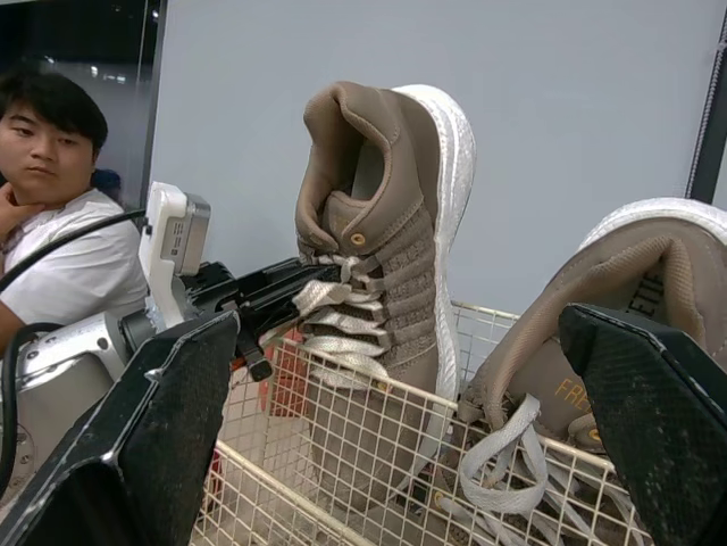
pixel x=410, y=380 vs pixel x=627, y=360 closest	pixel x=627, y=360
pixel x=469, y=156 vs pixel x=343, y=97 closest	pixel x=343, y=97
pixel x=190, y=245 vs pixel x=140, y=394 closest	pixel x=140, y=394
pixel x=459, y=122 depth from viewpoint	259 mm
